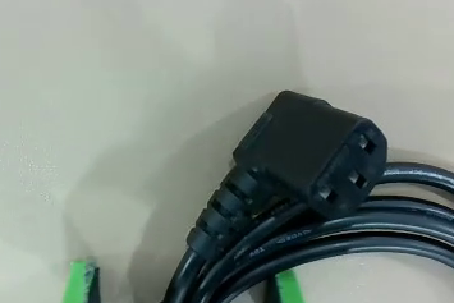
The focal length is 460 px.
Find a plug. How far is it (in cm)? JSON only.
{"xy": [322, 154], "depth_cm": 9.3}
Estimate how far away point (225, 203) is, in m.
0.12
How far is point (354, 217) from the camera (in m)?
0.12
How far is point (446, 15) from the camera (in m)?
0.11
